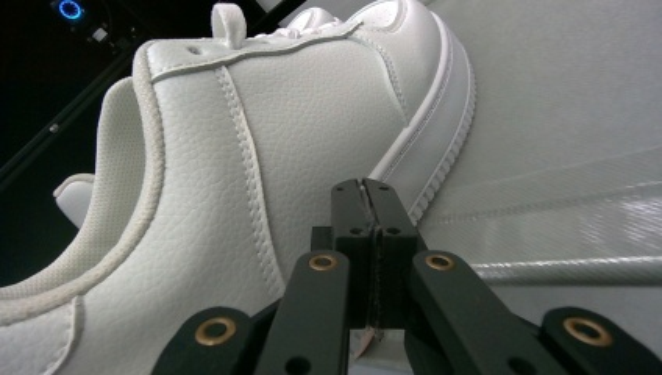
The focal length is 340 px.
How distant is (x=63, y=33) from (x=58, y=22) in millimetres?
34

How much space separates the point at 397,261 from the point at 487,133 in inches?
3.90

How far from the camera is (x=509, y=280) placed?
107 mm

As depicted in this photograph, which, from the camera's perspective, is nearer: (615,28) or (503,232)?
(503,232)

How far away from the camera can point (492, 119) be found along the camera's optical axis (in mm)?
155

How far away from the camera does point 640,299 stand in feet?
0.739

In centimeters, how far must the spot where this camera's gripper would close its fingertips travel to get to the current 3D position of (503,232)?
5.3

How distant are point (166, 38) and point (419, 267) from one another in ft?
4.629

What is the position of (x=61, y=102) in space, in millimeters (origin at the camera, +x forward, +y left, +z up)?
(1018, 813, 256)

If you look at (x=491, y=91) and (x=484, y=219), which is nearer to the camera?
(x=484, y=219)

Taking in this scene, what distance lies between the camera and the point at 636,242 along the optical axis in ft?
0.297

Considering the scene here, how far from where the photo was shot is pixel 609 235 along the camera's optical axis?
96mm

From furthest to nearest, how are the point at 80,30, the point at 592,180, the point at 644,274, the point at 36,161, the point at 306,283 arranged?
the point at 80,30 → the point at 36,161 → the point at 592,180 → the point at 644,274 → the point at 306,283

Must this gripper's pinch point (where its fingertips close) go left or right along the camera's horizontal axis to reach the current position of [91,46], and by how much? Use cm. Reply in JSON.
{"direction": "left", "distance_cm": 79.9}

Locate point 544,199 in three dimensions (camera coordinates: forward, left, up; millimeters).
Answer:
(115, -73, -4)

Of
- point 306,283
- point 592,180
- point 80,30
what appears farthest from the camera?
point 80,30

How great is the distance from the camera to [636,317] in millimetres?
221

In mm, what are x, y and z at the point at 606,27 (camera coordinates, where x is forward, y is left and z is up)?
(141, -116, 67)

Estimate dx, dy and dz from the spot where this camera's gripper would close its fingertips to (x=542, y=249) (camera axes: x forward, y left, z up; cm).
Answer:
(-0.7, -5.7, -1.3)

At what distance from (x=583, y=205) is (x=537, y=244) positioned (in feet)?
0.060

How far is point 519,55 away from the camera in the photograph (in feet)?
0.547

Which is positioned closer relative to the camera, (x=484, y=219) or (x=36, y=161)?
(x=484, y=219)

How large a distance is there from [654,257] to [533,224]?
0.031 meters

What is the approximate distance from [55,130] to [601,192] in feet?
4.142

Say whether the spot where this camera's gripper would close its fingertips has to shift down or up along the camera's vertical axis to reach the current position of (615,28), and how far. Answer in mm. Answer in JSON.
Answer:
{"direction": "up", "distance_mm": 71}

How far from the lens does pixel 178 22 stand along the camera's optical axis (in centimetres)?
122.5

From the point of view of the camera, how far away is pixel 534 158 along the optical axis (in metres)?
0.127
